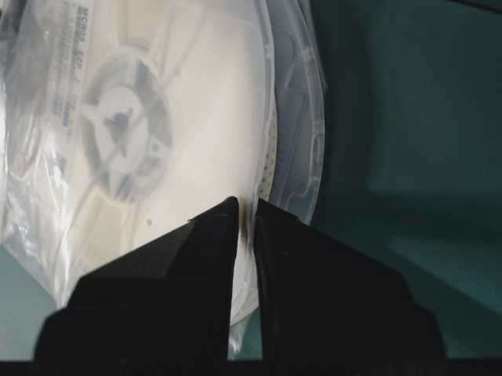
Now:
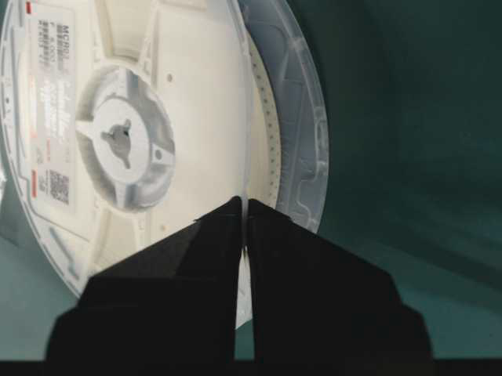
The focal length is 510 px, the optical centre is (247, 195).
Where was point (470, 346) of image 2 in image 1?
out of view
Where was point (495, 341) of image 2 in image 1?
out of view
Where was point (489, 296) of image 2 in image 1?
out of view
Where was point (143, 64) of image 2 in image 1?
moved
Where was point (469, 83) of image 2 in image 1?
out of view
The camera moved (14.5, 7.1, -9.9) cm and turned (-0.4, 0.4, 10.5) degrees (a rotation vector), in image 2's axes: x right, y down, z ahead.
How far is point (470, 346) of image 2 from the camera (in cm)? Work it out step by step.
Same point in image 1: out of view, so can't triangulate
Depth by eye ≈ 15.1 cm
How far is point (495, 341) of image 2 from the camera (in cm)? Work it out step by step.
Same point in image 1: out of view, so can't triangulate
Depth by eye ≈ 14.6 cm
